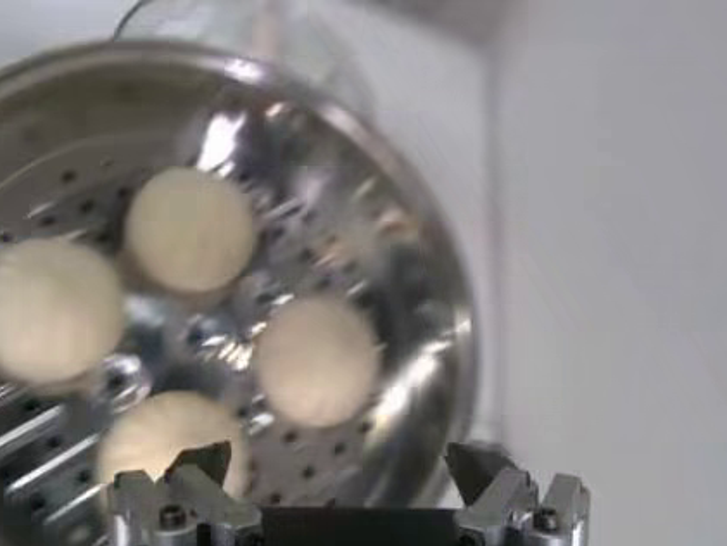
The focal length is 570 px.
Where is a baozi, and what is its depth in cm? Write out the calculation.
Position in the image: (189, 228)
Edges: (128, 211), (251, 252)
Apparent span = sqrt((251 - 128)**2 + (252 - 211)**2) = 130 px
Real span ~ 7.3 cm
Distance = focal length * real span / apparent span = 570 * 7.3 / 130 = 32.0 cm
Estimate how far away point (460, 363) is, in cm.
30.9
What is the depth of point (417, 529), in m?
0.159
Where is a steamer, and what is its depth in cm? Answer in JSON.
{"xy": [418, 294], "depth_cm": 35.6}
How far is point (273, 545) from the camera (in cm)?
15.0
